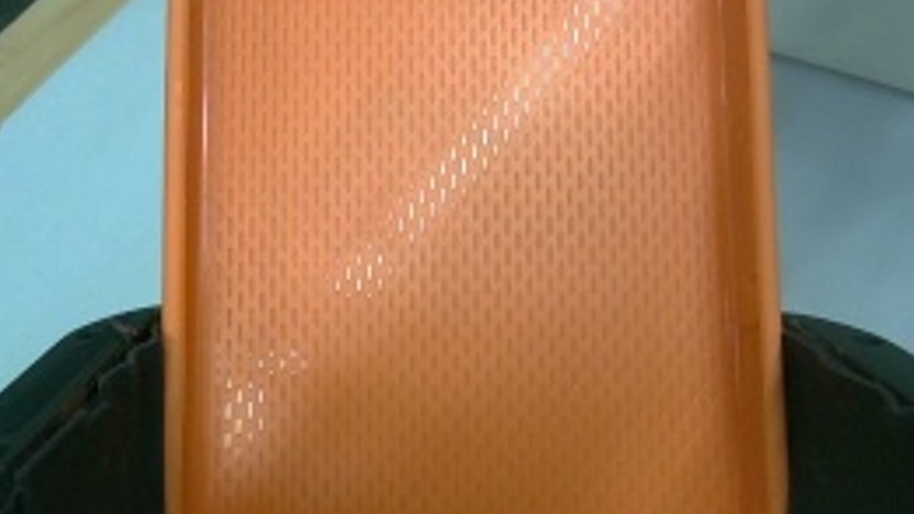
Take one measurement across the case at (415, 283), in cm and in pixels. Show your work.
Actual size ~ 7.0 cm
Opposite edges: (166, 283), (775, 283)
Size in pixels = 775 - 166 = 609 px
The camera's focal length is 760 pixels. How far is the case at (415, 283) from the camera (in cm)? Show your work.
Depth = focal length * actual size / size in pixels = 760 * 7.0 / 609 = 8.7 cm
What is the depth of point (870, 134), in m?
0.243
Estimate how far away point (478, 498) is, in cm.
9.0
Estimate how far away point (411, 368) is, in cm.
9.1
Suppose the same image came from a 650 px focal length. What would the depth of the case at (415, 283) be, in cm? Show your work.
Depth = focal length * actual size / size in pixels = 650 * 7.0 / 609 = 7.5 cm
